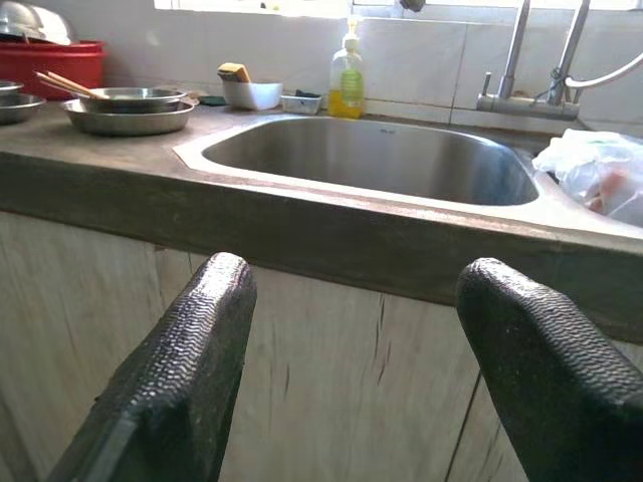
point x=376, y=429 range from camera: 20 inches
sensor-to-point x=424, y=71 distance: 33 inches
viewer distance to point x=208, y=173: 18 inches
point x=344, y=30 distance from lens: 34 inches
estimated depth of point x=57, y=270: 23 inches
